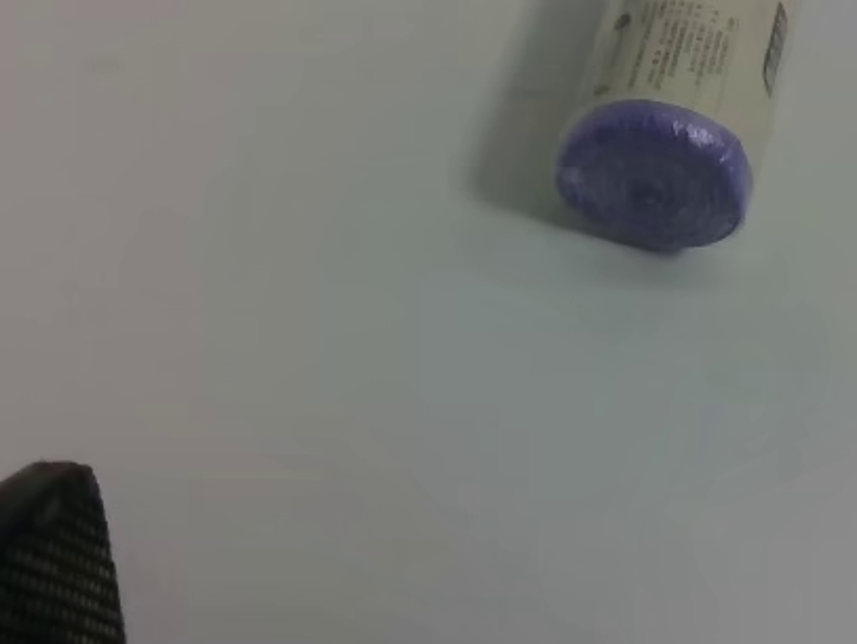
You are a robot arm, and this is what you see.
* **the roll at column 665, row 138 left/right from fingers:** Right: 1.9 cm.
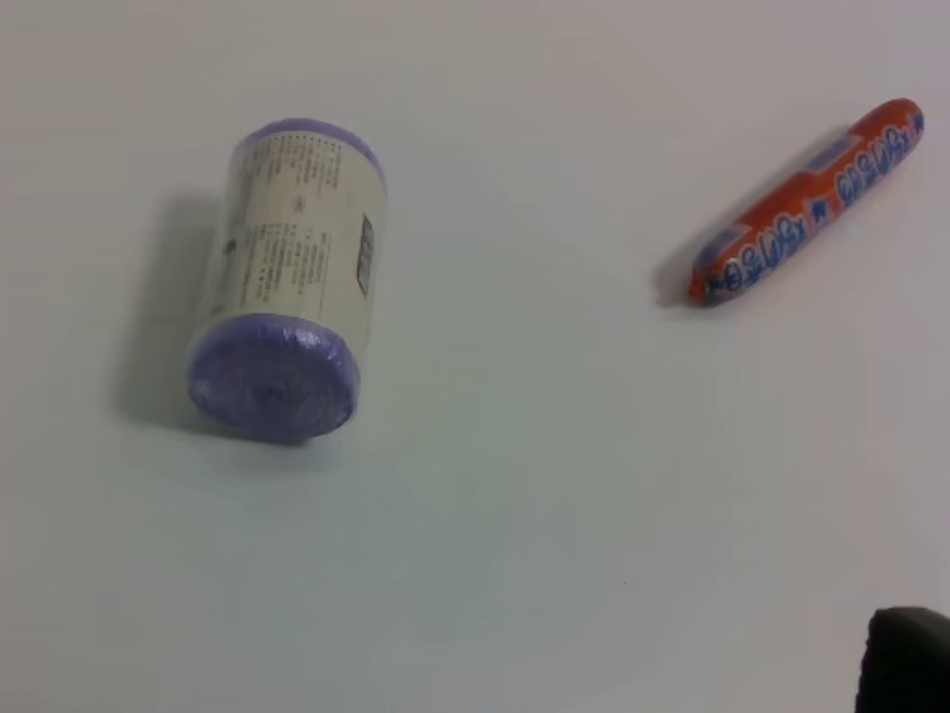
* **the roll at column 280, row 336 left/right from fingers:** Left: 2.9 cm.
